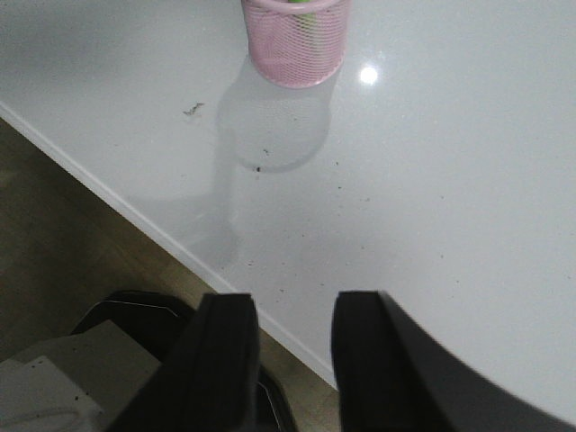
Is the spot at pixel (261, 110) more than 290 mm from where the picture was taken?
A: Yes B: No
A
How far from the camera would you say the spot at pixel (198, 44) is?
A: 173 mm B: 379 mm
B
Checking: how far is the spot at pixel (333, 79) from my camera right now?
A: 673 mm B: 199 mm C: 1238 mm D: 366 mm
D
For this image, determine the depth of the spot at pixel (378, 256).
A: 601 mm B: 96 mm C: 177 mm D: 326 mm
D
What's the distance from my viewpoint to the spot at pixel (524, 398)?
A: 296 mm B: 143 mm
A
